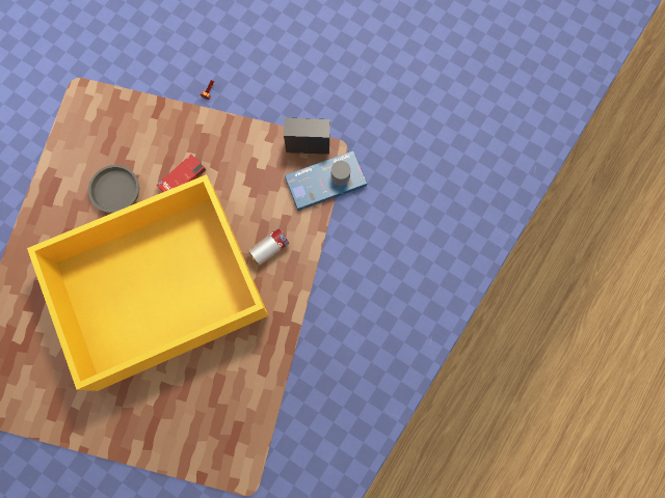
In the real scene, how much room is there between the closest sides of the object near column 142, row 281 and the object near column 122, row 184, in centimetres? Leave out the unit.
2.3
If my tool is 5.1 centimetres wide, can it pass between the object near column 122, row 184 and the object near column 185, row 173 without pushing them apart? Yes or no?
No.
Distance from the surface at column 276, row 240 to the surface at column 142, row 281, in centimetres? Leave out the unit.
18.7
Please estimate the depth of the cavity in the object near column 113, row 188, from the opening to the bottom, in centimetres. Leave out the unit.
0.9
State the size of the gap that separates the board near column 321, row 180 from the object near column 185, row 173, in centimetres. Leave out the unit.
11.0
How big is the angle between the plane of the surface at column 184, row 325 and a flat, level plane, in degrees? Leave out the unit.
0
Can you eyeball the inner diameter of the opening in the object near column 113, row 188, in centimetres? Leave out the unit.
6.2
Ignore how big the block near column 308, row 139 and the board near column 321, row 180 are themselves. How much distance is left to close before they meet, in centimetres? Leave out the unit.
1.1
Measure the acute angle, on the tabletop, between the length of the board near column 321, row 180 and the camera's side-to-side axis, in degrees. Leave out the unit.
21
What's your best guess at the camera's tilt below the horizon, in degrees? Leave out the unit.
76
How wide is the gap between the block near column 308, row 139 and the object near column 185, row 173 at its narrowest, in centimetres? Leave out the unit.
11.4
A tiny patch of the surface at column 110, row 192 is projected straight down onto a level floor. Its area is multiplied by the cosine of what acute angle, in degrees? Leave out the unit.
0
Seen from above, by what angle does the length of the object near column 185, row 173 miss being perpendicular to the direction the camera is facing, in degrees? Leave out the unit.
45
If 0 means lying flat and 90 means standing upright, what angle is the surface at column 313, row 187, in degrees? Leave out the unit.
0
